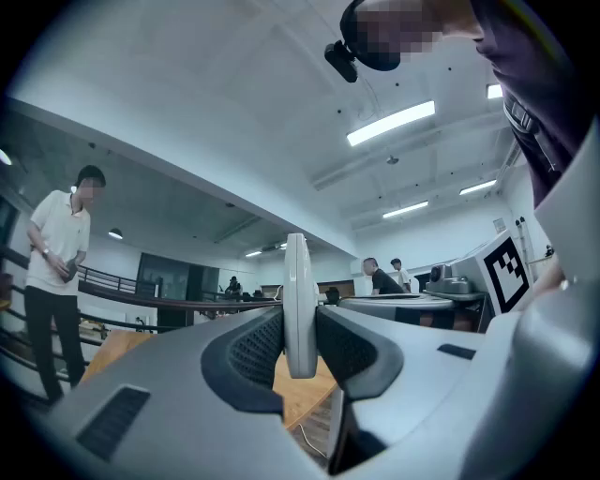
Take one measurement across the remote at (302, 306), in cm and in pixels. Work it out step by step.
True size ≈ 2.4 cm
Edges: (283, 306), (316, 306)
Size in pixels = 316 − 283 = 33 px
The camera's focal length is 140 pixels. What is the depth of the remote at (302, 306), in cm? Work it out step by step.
Depth = focal length × true size ÷ size in pixels = 140 × 2.4 ÷ 33 = 10.2 cm
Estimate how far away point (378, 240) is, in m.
5.040
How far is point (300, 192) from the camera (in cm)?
298.4
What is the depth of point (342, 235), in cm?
437.7
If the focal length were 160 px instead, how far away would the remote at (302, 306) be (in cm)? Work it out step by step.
Depth = focal length × true size ÷ size in pixels = 160 × 2.4 ÷ 33 = 11.6 cm
